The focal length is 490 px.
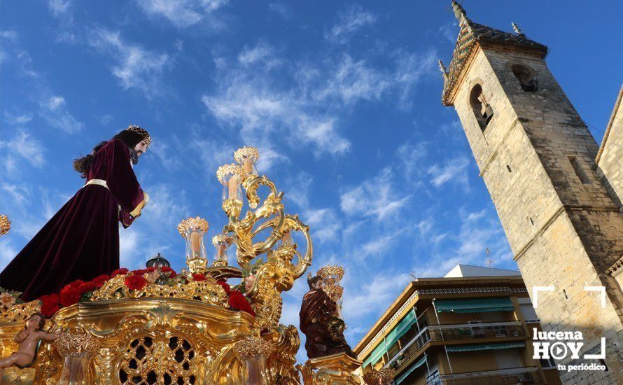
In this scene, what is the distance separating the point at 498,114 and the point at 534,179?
4.30 meters

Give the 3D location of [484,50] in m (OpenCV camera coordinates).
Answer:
(8.60, -7.07, 24.39)

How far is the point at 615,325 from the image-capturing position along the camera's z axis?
595 inches

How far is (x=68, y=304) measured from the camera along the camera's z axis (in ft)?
14.7

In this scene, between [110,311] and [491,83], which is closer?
[110,311]

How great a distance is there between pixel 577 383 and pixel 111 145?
1661 cm

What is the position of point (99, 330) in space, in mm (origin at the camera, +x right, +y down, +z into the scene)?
(-1829, 1184, 4211)

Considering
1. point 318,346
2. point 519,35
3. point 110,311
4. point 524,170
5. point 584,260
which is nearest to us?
point 110,311

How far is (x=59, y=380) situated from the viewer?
13.3ft

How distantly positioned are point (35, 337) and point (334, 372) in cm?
283

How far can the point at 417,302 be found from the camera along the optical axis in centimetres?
2700

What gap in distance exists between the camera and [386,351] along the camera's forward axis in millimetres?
30188

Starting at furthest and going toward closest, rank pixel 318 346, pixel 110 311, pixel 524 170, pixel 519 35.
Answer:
pixel 519 35, pixel 524 170, pixel 318 346, pixel 110 311

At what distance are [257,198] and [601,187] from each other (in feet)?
56.7

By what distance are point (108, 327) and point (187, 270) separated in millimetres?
1380

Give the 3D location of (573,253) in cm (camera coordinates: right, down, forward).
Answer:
(915, 211, 1708)

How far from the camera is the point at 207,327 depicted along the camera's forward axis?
4480 millimetres

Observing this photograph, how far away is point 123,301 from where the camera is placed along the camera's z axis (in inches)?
170

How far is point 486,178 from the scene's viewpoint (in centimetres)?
2350

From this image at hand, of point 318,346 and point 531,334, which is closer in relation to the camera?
point 318,346

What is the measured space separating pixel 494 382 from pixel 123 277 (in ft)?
78.6

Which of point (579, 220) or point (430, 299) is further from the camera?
point (430, 299)

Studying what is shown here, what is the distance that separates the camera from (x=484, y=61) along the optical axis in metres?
24.0
